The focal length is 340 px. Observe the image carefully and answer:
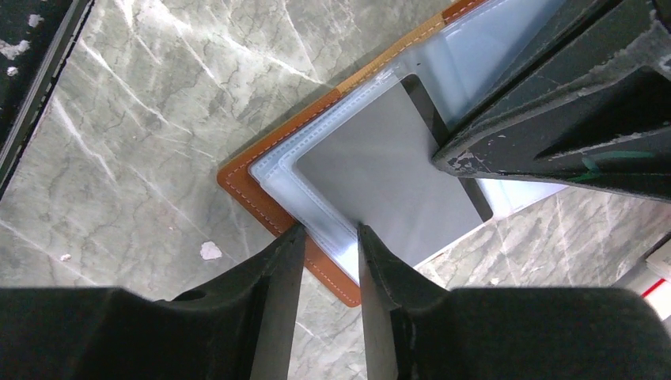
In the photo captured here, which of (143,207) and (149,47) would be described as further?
(143,207)

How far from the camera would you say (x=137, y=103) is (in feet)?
0.38

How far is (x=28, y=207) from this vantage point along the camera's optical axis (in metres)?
0.12

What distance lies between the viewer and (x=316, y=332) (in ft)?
0.63

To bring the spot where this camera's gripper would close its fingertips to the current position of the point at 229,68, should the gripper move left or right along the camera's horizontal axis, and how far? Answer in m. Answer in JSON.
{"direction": "left", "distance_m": 0.032}

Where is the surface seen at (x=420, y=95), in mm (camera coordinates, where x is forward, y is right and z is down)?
(130, 30, -35)

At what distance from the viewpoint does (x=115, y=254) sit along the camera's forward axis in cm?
14.1

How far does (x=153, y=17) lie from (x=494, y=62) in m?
0.12

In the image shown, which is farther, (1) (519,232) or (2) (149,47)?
(1) (519,232)

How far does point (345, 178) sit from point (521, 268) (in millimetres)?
133

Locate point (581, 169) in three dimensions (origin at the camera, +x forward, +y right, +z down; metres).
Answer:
(0.112, 0.079, -0.006)

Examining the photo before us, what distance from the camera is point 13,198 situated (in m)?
0.12

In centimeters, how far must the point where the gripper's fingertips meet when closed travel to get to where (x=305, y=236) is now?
1.0

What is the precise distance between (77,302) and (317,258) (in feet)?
0.43

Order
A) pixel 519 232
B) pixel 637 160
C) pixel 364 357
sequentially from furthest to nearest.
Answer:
pixel 364 357 → pixel 519 232 → pixel 637 160

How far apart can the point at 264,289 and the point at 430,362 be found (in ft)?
0.16

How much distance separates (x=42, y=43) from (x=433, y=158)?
13.7 cm

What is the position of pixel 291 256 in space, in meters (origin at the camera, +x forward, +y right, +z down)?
(0.118, -0.017, 0.023)

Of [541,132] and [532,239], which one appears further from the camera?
[532,239]

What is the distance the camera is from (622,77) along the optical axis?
72mm

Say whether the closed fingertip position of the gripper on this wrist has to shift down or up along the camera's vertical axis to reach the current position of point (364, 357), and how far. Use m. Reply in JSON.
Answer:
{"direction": "down", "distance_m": 0.087}

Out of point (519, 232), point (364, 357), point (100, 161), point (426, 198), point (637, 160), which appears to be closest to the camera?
point (637, 160)

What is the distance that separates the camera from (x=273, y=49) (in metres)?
0.12

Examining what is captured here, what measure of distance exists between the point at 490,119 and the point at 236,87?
0.09 metres

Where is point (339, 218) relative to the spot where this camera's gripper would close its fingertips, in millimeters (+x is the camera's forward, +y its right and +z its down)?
(2, 5, -5)

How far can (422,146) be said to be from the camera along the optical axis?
0.14 metres

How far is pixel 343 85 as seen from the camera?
0.13 m
